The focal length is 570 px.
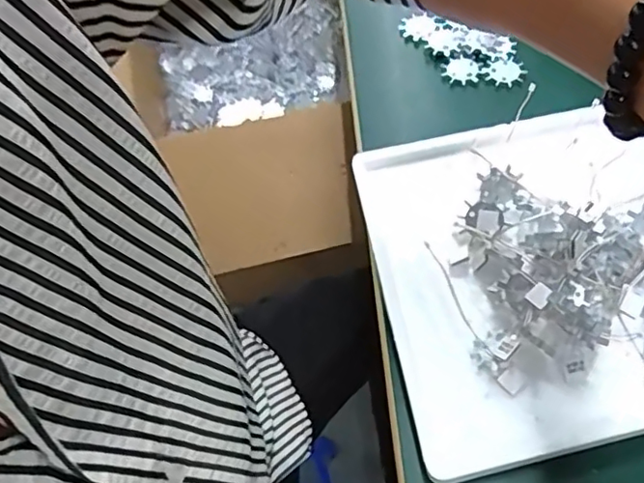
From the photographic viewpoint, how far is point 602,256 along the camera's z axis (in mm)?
384

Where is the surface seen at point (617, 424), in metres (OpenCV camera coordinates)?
(0.185, 0.114, 0.320)

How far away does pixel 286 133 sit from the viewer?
885 millimetres

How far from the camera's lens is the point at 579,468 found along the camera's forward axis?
32.7 centimetres

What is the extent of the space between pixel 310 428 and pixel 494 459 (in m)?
0.310

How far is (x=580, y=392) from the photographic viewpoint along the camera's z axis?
34.4 cm

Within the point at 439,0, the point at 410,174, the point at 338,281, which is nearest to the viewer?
the point at 439,0

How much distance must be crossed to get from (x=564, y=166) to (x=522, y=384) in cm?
19.9

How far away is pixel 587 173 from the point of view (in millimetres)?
449

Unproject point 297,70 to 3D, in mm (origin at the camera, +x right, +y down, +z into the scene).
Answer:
(-29, -303, 1138)

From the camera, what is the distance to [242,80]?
1.121m

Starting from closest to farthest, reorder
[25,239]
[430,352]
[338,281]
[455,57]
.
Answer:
[25,239], [430,352], [455,57], [338,281]

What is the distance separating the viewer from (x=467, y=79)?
55.0 centimetres

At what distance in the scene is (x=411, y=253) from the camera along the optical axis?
16.90 inches

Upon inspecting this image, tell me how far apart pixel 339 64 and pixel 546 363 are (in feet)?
2.758

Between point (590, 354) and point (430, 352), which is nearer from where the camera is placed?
point (590, 354)

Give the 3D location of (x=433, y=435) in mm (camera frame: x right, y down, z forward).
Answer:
(71, 123, 344)

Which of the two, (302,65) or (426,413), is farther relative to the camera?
(302,65)

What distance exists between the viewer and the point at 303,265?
0.837 metres

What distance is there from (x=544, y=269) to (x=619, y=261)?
0.177 feet

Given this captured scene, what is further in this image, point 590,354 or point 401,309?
point 401,309

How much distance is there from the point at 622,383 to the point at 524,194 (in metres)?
0.161

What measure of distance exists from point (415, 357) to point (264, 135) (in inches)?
22.49
